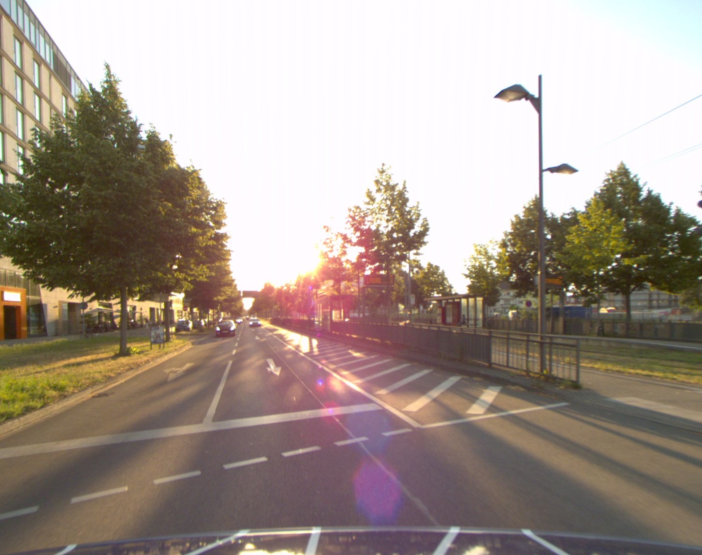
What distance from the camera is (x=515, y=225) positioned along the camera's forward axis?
44.8 m

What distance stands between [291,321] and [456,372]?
48050 millimetres

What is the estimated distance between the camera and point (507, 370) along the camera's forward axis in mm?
10916

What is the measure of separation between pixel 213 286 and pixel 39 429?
37.7 metres

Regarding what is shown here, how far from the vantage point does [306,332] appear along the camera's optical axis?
3745 cm

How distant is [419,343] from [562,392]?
6.85 metres

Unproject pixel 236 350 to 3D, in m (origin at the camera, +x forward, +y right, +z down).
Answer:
(21.55, -6.38, 4.00)

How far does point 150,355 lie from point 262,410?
12.4 m

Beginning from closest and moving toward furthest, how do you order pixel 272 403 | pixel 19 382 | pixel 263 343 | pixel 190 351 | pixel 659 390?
pixel 272 403 → pixel 659 390 → pixel 19 382 → pixel 190 351 → pixel 263 343

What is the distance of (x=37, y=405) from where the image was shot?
7.19 metres

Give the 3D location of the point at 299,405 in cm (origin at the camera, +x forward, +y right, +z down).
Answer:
(773, -105, 251)

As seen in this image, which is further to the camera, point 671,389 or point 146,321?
point 146,321

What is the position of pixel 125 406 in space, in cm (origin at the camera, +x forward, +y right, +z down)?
(799, -479, 271)

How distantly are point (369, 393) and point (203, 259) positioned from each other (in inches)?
777

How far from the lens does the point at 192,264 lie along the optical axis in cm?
2463

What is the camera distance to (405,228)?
19461mm

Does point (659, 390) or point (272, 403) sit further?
point (659, 390)

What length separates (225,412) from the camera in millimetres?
7216

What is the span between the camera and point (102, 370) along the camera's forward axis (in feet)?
40.7

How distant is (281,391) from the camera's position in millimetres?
9314

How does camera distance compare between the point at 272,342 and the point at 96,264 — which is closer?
the point at 96,264

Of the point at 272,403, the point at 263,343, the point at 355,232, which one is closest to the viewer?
the point at 272,403

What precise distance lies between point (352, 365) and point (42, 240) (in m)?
11.8
